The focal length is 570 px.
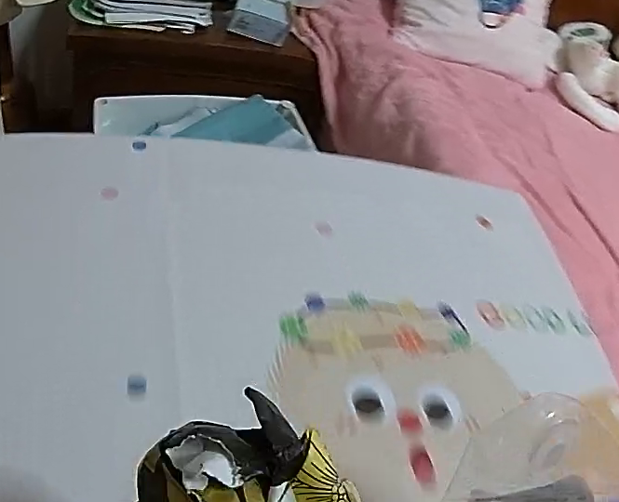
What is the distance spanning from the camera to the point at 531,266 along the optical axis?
48.2 centimetres

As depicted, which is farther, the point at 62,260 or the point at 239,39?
the point at 239,39

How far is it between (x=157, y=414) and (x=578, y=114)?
1.43m

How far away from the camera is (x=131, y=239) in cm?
35.2

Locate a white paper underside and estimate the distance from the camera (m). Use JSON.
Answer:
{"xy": [206, 465], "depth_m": 0.115}

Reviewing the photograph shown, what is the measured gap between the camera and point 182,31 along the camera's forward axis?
41.73 inches

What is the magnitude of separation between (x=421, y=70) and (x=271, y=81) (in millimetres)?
301

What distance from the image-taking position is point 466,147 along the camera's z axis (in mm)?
964

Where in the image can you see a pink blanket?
(606, 204)

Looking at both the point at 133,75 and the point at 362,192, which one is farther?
the point at 133,75

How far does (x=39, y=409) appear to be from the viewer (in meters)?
0.25

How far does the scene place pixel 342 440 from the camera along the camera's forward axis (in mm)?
282

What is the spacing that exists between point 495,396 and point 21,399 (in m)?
0.28

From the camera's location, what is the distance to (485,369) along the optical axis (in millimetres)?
358

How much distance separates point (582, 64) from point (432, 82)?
615mm

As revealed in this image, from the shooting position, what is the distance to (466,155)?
94.2 centimetres

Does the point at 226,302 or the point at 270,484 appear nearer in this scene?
the point at 270,484

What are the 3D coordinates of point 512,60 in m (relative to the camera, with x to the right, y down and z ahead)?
(0.466, -0.473, 1.252)

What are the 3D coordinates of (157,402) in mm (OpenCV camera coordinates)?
(-75, 73, 268)
